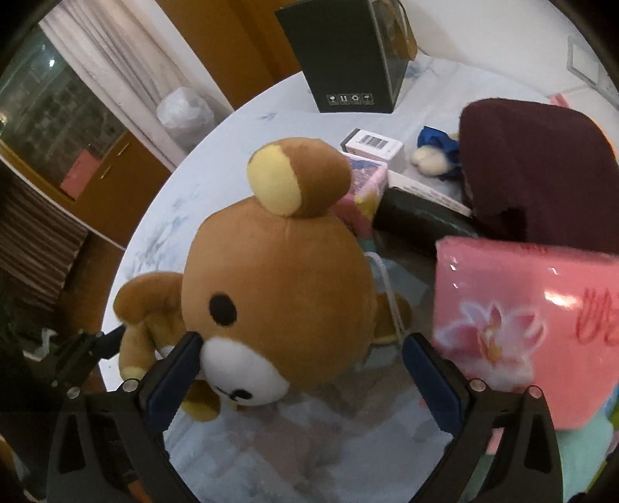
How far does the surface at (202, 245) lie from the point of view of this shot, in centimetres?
~10.7 cm
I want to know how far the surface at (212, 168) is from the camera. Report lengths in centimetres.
~34.4 cm
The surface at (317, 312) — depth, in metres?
~0.096 m
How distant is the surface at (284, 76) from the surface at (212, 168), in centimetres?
~42.4 cm
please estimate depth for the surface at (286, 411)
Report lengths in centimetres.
~16.3 cm
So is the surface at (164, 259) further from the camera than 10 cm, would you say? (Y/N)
Y
